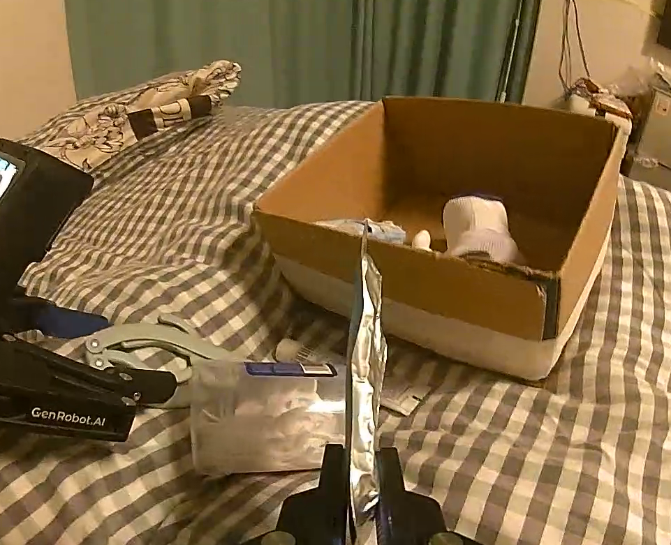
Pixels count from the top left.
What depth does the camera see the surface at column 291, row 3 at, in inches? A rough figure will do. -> 61 inches
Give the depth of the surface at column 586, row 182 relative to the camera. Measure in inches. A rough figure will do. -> 12 inches
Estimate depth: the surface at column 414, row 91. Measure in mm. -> 2123 millimetres
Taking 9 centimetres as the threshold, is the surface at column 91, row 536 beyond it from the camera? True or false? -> True
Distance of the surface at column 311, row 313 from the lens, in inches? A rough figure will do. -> 14 inches
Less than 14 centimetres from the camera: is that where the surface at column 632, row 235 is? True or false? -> False
